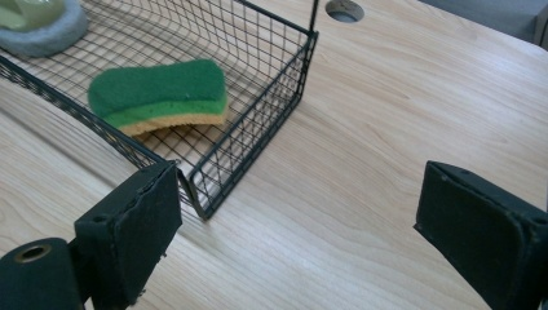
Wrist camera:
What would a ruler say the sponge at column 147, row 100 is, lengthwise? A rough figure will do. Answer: about 10 cm
